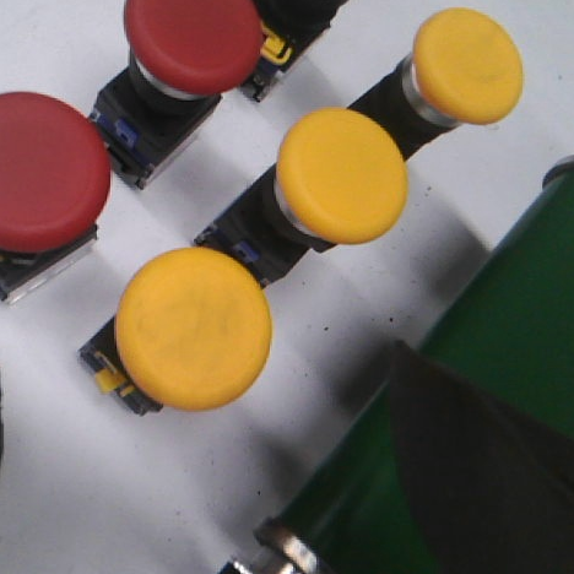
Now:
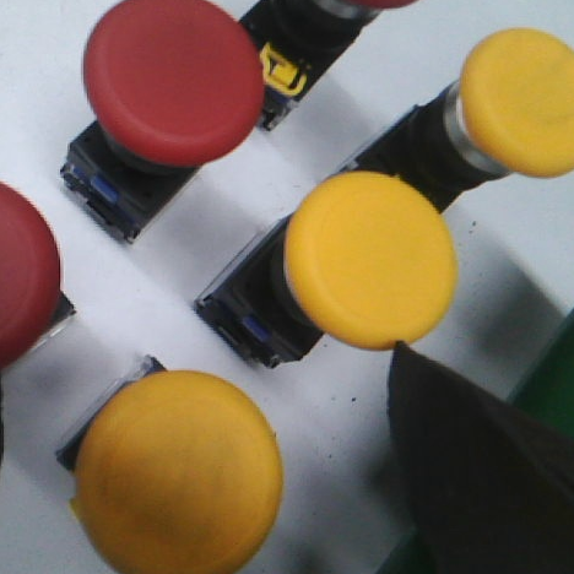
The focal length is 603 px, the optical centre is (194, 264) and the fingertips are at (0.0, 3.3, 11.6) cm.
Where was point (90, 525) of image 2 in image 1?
[130, 350]
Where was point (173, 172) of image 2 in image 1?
[185, 112]
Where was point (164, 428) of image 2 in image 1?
[184, 284]
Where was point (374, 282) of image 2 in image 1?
[346, 190]
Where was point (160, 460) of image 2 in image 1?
[181, 307]
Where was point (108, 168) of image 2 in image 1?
[131, 110]
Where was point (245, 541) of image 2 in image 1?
[244, 373]
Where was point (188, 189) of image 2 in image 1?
[191, 144]
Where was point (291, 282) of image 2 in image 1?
[280, 192]
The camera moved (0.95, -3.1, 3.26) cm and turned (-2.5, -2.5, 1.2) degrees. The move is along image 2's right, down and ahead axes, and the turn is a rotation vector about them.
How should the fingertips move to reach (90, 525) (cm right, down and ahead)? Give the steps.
In image 1: (130, 350)
Lens distortion: small
With the camera's turn undone = (130, 350) rotated by (2.5, 2.5, -1.2) degrees = (158, 324)
Shift in y = 324 - 525 = -201 px
Pixels from centre = 324 - 264 = 60 px
Depth = (focal length · move down - pixels from centre · move ahead) / shift = (603 · (-3.1) - 60 · 3.26) / (-201) = (-1869.3 - 195.6) / (-201) = -2064.9 / (-201) = 10.3 cm
Right of the camera = (x - centre x) · depth / focal length = (90 - 194) · 10.3 / 603 = -1.8 cm
Down from the camera = (y - centre y) · depth / focal length = (525 - 264) · 10.3 / 603 = 4.5 cm
From the fingertips = (right, down, depth) - fingertips = (-1.8, 4.5, 10.3) - (0.0, 3.3, 11.6) = (-1.8, 1.2, -1.3) cm
Between the fingers? yes
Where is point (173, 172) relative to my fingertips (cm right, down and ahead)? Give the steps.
In image 1: (185, 112)
Lens distortion: small
With the camera's turn undone = (185, 112) rotated by (2.5, 2.5, -1.2) degrees = (208, 84)
Shift in y = 84 - 172 = -88 px
Pixels from centre = 84 - 264 = -180 px
Depth = (focal length · move down - pixels from centre · move ahead) / shift = (603 · (-3.1) - (-180) · 3.26) / (-88) = (-1869.3 - (-586.8)) / (-88) = -1282.5 / (-88) = 14.6 cm
Right of the camera = (x - centre x) · depth / focal length = (173 - 194) · 14.6 / 603 = -0.5 cm
Down from the camera = (y - centre y) · depth / focal length = (172 - 264) · 14.6 / 603 = -2.2 cm
From the fingertips = (right, down, depth) - fingertips = (-0.5, -2.2, 14.6) - (0.0, 3.3, 11.6) = (-0.5, -5.5, 3.0) cm
Between the fingers? no
